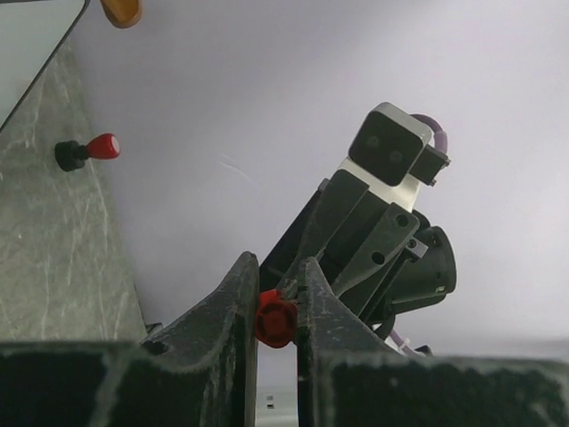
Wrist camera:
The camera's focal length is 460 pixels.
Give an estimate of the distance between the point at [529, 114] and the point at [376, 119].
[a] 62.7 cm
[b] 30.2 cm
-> a
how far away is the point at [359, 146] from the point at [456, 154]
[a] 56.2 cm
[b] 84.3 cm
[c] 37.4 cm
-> a
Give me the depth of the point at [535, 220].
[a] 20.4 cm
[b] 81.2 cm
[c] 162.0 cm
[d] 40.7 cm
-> b
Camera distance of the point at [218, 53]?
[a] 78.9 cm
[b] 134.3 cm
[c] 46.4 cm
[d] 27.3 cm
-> a
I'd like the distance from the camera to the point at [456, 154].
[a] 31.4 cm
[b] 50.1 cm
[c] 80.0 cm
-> c
